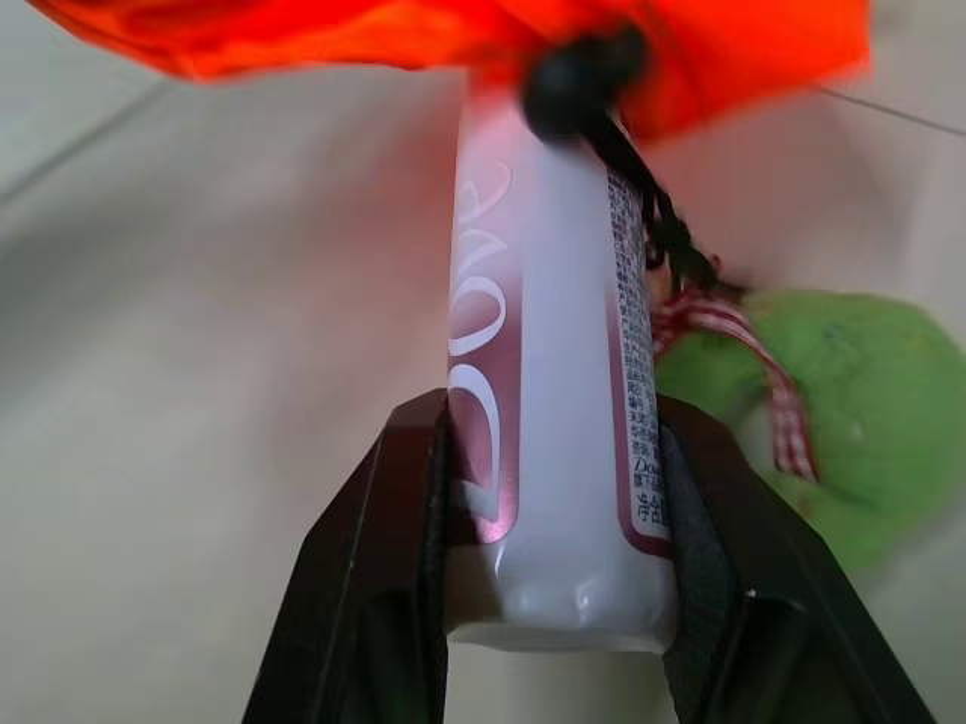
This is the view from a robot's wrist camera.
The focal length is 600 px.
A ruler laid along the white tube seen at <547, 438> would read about 2.9 inches.
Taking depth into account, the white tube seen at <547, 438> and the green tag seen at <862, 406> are 3.1 inches apart.
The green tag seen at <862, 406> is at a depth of 4.6 inches.
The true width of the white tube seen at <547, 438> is 1.1 inches.
